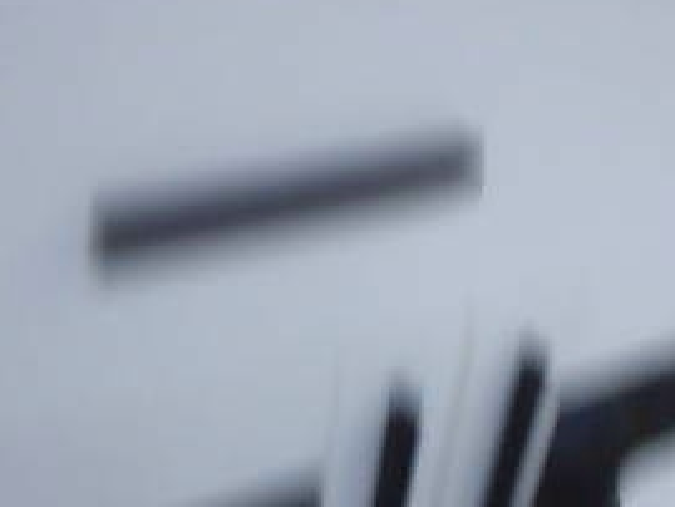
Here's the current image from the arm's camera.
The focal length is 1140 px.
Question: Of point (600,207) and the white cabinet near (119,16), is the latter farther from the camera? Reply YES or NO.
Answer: NO

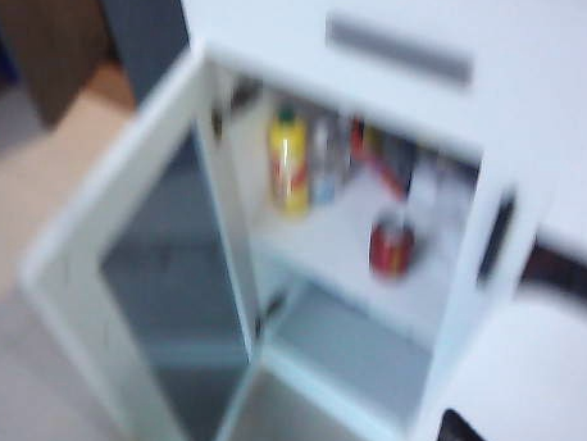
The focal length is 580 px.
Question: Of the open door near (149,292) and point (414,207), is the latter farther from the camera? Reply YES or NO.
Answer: YES

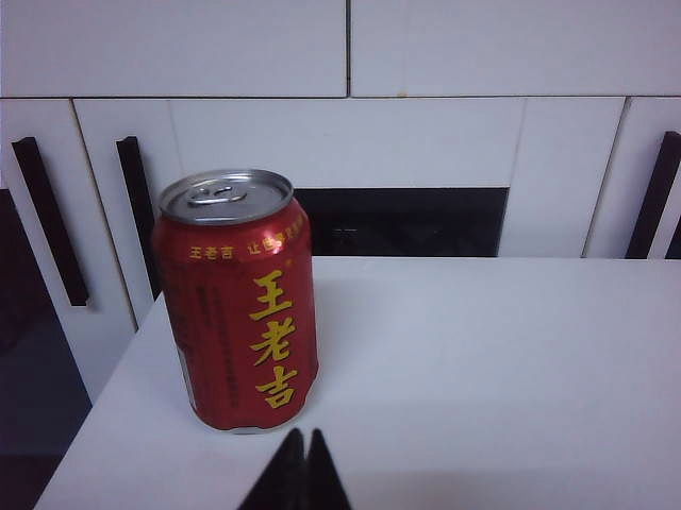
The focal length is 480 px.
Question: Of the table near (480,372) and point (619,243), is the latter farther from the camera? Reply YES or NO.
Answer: YES

